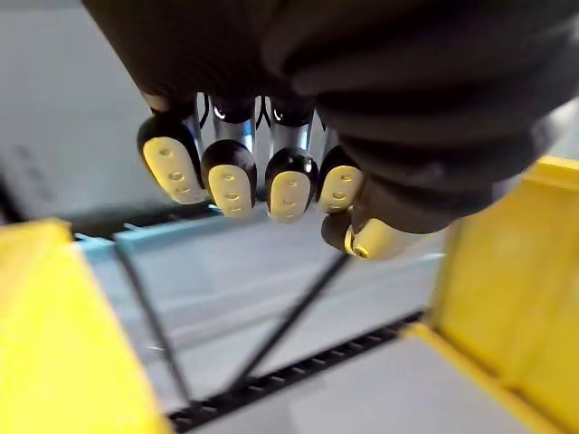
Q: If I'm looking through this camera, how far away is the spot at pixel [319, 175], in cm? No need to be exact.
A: 12 cm
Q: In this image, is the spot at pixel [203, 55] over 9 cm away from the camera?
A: no
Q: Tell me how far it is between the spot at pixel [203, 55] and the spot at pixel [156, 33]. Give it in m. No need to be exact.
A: 0.01 m
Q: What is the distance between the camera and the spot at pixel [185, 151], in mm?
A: 105 mm
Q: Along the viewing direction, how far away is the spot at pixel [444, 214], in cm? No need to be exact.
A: 8 cm
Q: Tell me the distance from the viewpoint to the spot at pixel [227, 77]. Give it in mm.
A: 72 mm
